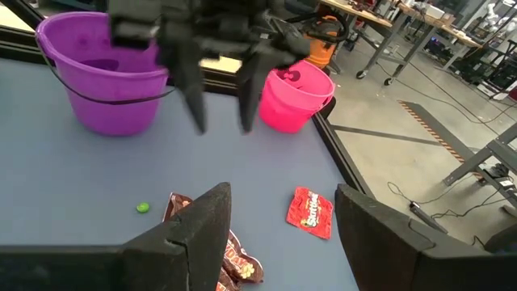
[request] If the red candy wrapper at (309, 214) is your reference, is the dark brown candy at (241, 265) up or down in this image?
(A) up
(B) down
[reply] B
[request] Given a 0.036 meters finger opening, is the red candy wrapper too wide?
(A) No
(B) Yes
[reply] B
